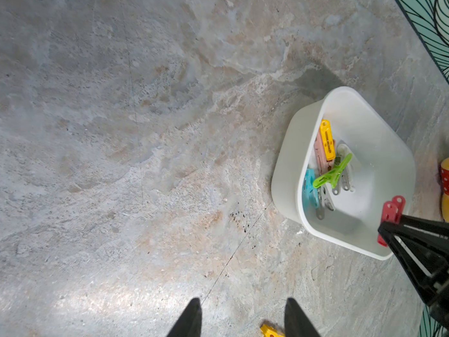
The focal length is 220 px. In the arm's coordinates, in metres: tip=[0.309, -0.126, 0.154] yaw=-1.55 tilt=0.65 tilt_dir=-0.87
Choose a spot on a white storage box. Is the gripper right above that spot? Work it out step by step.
White storage box: pixel (385, 177)
Spot straight below the gripper: (169, 226)
Offset right in the picture ≈ 0.365 m
Offset up in the picture ≈ 0.036 m
Picture right, in the arm's axes = (cos(yaw), sin(yaw)) = (cos(-1.55), sin(-1.55)) = (0.021, -1.000)
Picture up, in the arm's axes = (-sin(yaw), cos(yaw)) = (1.000, 0.021)
Move = offset right × picture right + offset up × picture up = 0.365 × (0.021, -1.000) + 0.036 × (1.000, 0.021) = (0.044, -0.364) m
Goal = tip + move = (0.309, -0.126) + (0.044, -0.364) = (0.353, -0.490) m
Length of the move = √(0.044² + (-0.364)²) = 0.367 m
Lined up (within 0.02 m)? 0.367 ≥ 0.02, so no
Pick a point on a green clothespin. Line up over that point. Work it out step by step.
Green clothespin: pixel (329, 177)
Spot straight below the gripper: (169, 226)
Offset right in the picture ≈ 0.220 m
Offset up in the picture ≈ 0.041 m
Picture right, in the arm's axes = (cos(yaw), sin(yaw)) = (cos(-1.55), sin(-1.55)) = (0.021, -1.000)
Picture up, in the arm's axes = (-sin(yaw), cos(yaw)) = (1.000, 0.021)
Move = offset right × picture right + offset up × picture up = 0.220 × (0.021, -1.000) + 0.041 × (1.000, 0.021) = (0.046, -0.219) m
Goal = tip + move = (0.309, -0.126) + (0.046, -0.219) = (0.355, -0.345) m
Length of the move = √(0.046² + (-0.219)²) = 0.224 m
Lined up before moving (within 0.02 m)? 0.224 ≥ 0.02, so no
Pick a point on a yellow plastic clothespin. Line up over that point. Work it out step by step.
Yellow plastic clothespin: pixel (271, 335)
Spot straight below the gripper: (169, 226)
Offset right in the picture ≈ 0.130 m
Offset up in the picture ≈ -0.160 m
Picture right, in the arm's axes = (cos(yaw), sin(yaw)) = (cos(-1.55), sin(-1.55)) = (0.021, -1.000)
Picture up, in the arm's axes = (-sin(yaw), cos(yaw)) = (1.000, 0.021)
Move = offset right × picture right + offset up × picture up = 0.130 × (0.021, -1.000) + (-0.160) × (1.000, 0.021) = (-0.157, -0.133) m
Goal = tip + move = (0.309, -0.126) + (-0.157, -0.133) = (0.152, -0.259) m
Length of the move = √((-0.157)² + (-0.133)²) = 0.206 m
Lined up before moving (within 0.02 m)? 0.206 ≥ 0.02, so no
